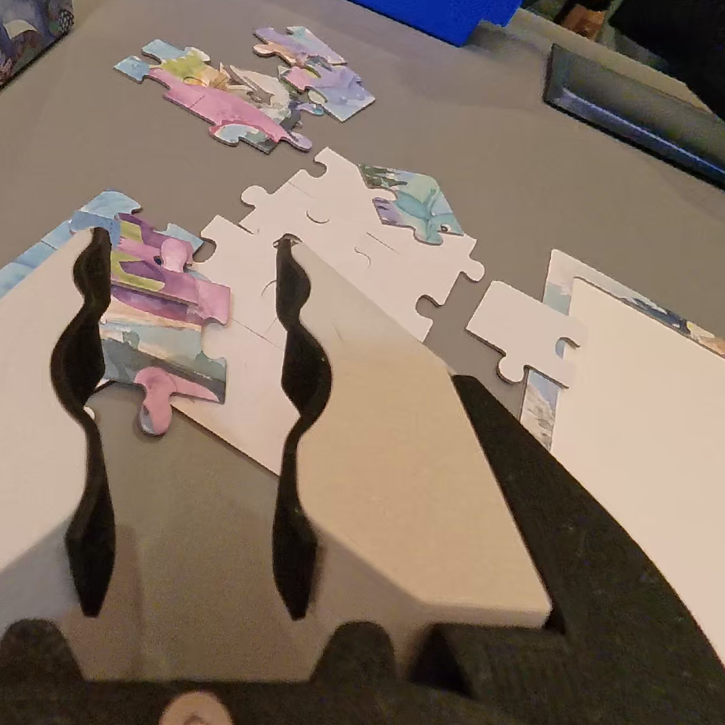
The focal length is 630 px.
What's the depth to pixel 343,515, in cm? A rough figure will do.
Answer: About 8 centimetres
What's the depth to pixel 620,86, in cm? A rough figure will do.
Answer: About 56 centimetres
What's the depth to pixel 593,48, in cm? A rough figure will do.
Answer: About 64 centimetres
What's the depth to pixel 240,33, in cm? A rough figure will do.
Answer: About 37 centimetres
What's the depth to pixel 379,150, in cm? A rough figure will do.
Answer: About 36 centimetres
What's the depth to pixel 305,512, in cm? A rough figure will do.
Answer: About 8 centimetres
